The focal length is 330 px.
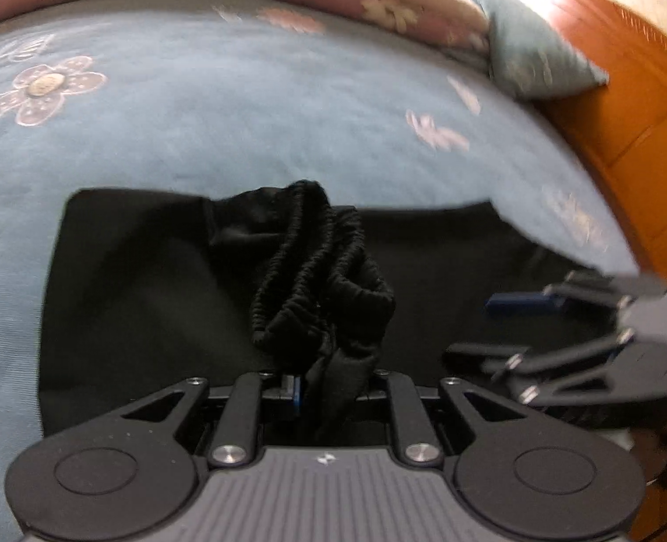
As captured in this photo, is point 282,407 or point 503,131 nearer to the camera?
point 282,407

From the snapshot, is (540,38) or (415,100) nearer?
(415,100)

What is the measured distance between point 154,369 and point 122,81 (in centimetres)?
33.9

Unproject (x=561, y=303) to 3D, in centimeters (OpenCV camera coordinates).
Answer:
(13.5, 1.8, 15.8)

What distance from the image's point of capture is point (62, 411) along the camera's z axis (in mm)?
124

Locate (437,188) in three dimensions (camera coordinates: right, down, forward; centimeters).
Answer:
(12.2, -9.6, 35.9)

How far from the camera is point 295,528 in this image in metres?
0.040

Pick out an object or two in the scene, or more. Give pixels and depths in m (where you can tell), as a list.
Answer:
- blue pillow (535, 58): 0.683 m
- orange wooden headboard (628, 129)
- blue sheet (250, 129): 0.299 m

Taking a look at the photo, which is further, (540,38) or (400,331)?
(540,38)

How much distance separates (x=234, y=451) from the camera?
0.193 ft

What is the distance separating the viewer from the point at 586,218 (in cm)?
55.7

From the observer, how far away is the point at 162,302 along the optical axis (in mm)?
176

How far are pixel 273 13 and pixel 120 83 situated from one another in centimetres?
42.6

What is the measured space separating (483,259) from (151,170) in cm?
32.2

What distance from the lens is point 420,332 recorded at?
0.791 feet

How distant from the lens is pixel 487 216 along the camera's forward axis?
0.338 m

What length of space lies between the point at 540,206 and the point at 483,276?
0.935 feet

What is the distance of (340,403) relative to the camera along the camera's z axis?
0.314 feet
